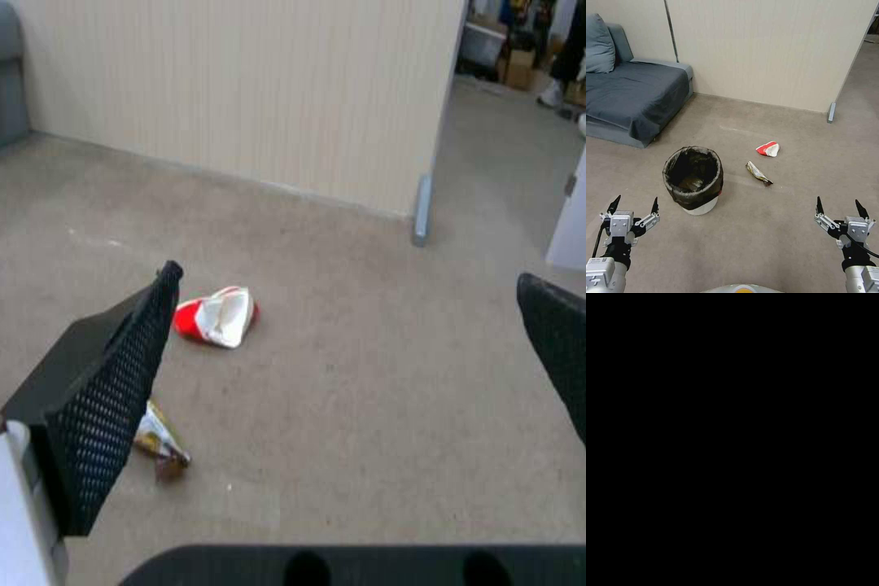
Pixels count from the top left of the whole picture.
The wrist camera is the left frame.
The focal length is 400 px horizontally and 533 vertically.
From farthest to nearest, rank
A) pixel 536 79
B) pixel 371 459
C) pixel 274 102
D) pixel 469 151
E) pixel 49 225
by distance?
pixel 536 79 > pixel 469 151 > pixel 274 102 > pixel 49 225 > pixel 371 459

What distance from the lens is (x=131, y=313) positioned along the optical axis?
0.093m

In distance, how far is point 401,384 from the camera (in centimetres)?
70.6

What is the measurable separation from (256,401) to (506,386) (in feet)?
1.535

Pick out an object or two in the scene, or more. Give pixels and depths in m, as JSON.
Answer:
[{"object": "crumpled yellowish packet", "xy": [160, 441], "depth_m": 0.548}, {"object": "red-and-white wrapper", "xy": [216, 317], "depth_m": 0.724}]

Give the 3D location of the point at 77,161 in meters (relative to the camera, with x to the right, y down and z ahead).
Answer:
(-0.639, -0.293, 1.222)

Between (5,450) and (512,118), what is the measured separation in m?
3.028

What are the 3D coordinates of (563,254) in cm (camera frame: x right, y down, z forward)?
(78.1, -8.3, 109.1)

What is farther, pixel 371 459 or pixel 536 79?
pixel 536 79

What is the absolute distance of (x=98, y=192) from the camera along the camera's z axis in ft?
3.598

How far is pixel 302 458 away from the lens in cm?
57.9

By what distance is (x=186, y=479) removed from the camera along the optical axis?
53.9cm

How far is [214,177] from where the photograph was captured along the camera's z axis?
1253 mm

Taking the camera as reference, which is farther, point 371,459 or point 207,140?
point 207,140

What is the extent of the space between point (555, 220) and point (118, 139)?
59.05 inches

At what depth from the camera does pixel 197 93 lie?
3.902 feet

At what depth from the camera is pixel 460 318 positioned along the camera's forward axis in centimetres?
86.7

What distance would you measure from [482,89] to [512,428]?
3.209 metres
